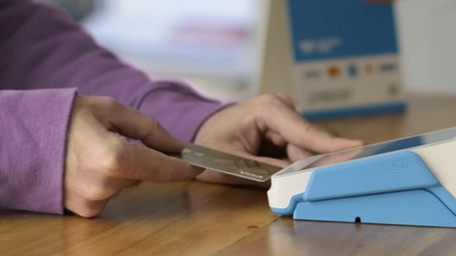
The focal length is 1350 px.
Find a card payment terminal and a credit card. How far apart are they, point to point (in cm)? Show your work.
Card payment terminal: at (413, 178), depth ≈ 88.4 cm
Credit card: at (228, 163), depth ≈ 95.2 cm
Offset across the image ≈ 12.4 cm
Depth offset = 95.2 − 88.4 = 6.8 cm
Straight-line distance = √(offset across the image² + depth offset²) = √(12.4² + 6.8²) = 14.1 cm
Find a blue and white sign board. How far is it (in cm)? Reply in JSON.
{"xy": [332, 24], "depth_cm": 140.8}
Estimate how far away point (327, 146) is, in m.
0.994
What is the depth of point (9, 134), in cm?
91.3
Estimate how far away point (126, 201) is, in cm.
96.5
